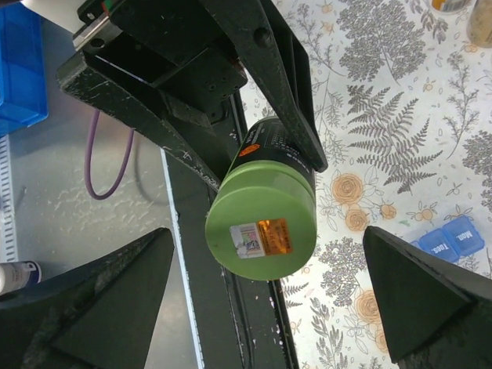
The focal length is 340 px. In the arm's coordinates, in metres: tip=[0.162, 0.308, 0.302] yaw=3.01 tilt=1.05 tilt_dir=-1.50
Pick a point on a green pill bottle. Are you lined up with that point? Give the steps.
Green pill bottle: at (260, 229)
Going straight down, the gripper lands at: (267, 232)
Offset right in the picture ~ -0.002 m
Offset up in the picture ~ 0.001 m
Picture right, in the arm's axes = (cos(yaw), sin(yaw)) = (cos(3.01), sin(3.01)) = (-0.991, 0.131)
Picture up, in the arm's axes = (-sin(yaw), cos(yaw)) = (-0.131, -0.991)
Move = offset right * picture right + offset up * picture up = -0.002 * (-0.991, 0.131) + 0.001 * (-0.131, -0.991) = (0.002, -0.001) m
New position = tip + move = (0.162, 0.308) + (0.002, -0.001) = (0.164, 0.307) m
Length of the move = sqrt(0.002**2 + (-0.001)**2) = 0.002 m
Lined up (within 0.02 m)? 0.002 < 0.02, so yes
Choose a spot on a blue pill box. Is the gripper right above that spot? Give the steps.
Blue pill box: at (468, 242)
Going straight down, the gripper lands at: (267, 232)
Offset right in the picture ~ 0.131 m
Offset up in the picture ~ -0.008 m
Picture right, in the arm's axes = (cos(yaw), sin(yaw)) = (cos(3.01), sin(3.01)) = (-0.991, 0.131)
Picture up, in the arm's axes = (-sin(yaw), cos(yaw)) = (-0.131, -0.991)
Move = offset right * picture right + offset up * picture up = 0.131 * (-0.991, 0.131) + (-0.008) * (-0.131, -0.991) = (-0.129, 0.025) m
New position = tip + move = (0.162, 0.308) + (-0.129, 0.025) = (0.033, 0.333) m
Length of the move = sqrt((-0.129)**2 + 0.025**2) = 0.131 m
Lined up (within 0.02 m)? 0.131 >= 0.02, so no
